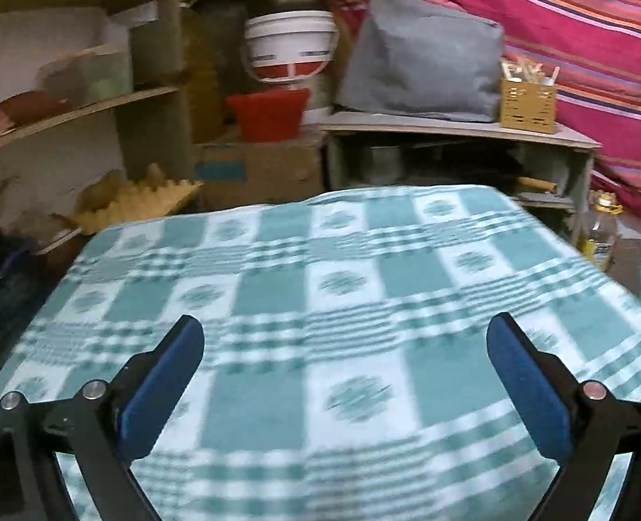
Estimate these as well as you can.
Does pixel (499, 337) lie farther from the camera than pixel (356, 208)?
No
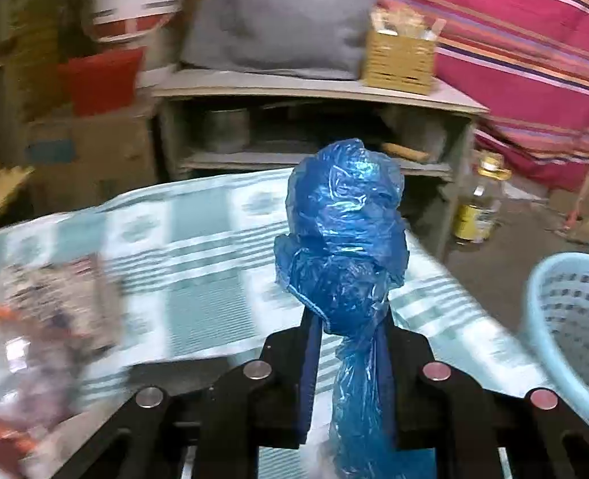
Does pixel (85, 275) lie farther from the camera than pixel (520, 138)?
No
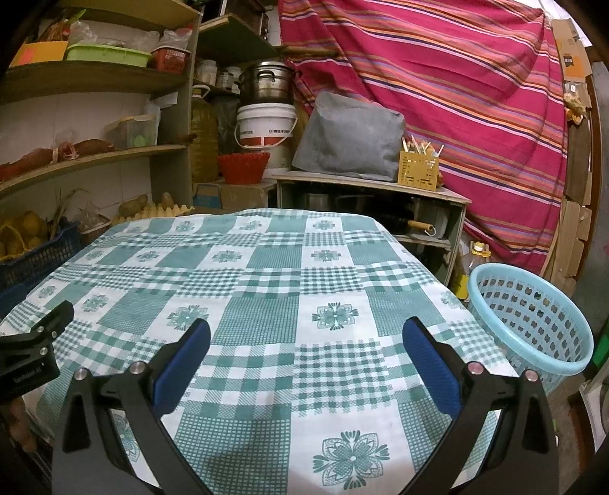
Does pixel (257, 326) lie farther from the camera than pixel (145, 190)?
No
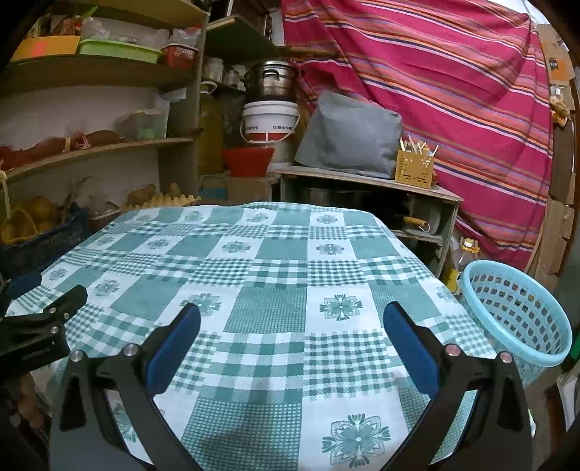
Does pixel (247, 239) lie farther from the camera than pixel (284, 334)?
Yes
